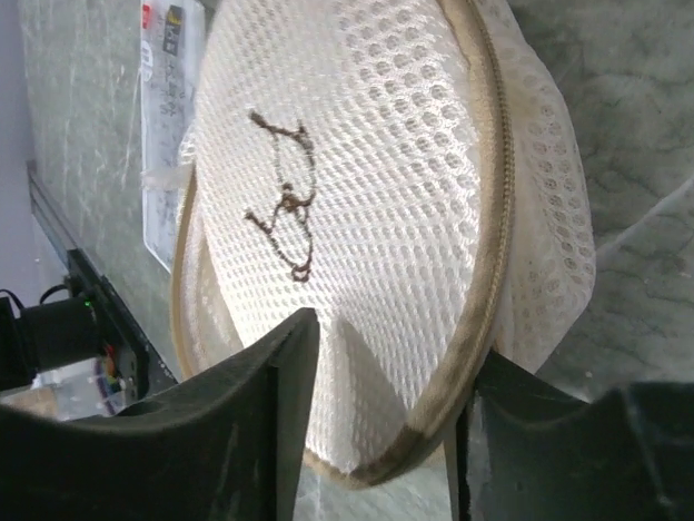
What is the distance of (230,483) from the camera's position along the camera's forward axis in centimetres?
7.5

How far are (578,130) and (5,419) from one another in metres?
0.128

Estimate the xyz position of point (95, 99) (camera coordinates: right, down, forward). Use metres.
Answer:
(-0.207, -0.133, 0.419)

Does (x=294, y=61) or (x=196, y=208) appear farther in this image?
(x=196, y=208)

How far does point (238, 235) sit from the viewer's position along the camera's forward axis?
0.582ft

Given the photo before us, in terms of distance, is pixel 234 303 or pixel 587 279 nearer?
pixel 587 279

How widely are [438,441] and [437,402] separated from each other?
1.2 cm

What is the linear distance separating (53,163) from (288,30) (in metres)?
0.538

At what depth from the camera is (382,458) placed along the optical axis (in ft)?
0.395

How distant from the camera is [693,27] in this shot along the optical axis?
98mm

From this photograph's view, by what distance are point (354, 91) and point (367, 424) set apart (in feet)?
0.274

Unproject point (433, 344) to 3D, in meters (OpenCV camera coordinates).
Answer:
(0.019, 0.018, 0.104)

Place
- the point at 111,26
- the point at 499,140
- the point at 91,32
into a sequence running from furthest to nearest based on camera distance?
the point at 91,32, the point at 111,26, the point at 499,140

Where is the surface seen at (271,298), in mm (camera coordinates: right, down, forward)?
(-24, 13, 164)

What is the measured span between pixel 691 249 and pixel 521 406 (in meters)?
0.071

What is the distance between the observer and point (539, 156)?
3.91 inches

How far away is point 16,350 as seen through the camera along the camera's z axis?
43.9cm

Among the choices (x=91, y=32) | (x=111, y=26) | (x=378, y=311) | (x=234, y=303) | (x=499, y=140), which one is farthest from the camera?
(x=91, y=32)

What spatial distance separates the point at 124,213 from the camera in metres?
0.420

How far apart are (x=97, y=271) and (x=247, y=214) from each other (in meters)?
0.413

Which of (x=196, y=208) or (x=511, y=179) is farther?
(x=196, y=208)

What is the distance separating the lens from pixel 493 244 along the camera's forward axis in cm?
9.1

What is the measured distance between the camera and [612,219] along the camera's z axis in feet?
0.390
